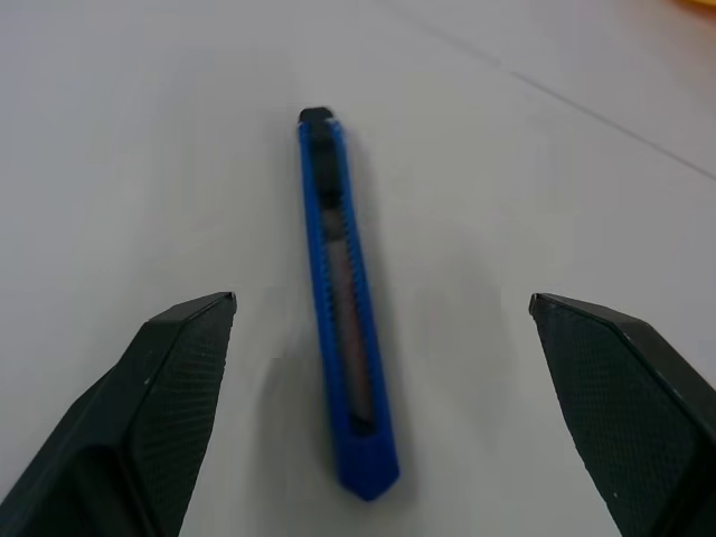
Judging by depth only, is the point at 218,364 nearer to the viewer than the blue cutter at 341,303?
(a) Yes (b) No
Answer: (a) Yes
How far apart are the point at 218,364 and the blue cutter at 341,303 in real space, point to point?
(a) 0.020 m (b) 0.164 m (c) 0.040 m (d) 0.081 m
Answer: (c) 0.040 m
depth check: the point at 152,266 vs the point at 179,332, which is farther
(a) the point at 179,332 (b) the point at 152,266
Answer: (b) the point at 152,266
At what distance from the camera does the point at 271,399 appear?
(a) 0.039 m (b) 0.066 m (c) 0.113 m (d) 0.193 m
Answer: (c) 0.113 m
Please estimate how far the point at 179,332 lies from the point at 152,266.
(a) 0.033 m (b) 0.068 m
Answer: (b) 0.068 m
